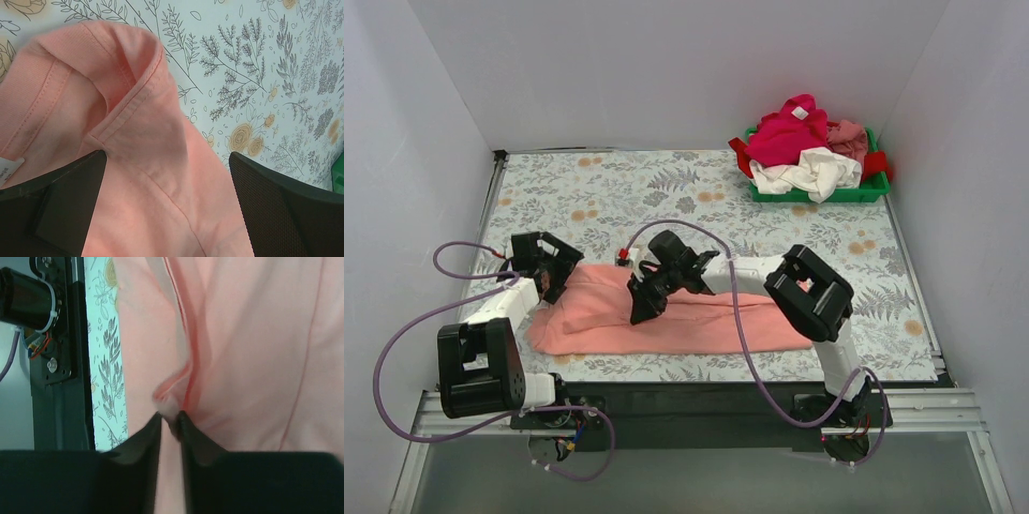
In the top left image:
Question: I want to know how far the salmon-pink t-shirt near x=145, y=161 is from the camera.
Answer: about 176 millimeters

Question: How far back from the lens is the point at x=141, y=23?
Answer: about 143 millimeters

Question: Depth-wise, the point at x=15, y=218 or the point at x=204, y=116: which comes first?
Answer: the point at x=15, y=218

